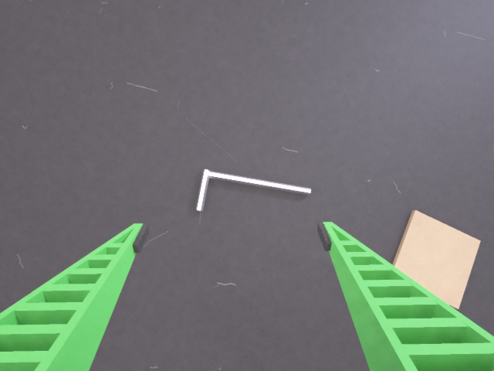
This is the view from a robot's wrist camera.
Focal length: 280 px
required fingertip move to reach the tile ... 6.1 inches right, 2.7 inches down, 2.0 inches forward.
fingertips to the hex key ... 3.4 inches.
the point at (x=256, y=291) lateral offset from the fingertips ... 0.6 inches right.
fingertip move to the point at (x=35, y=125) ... 6.3 inches left, 0.8 inches up, 4.4 inches forward.
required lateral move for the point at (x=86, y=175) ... Left.
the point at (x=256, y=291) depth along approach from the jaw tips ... 1.5 inches.
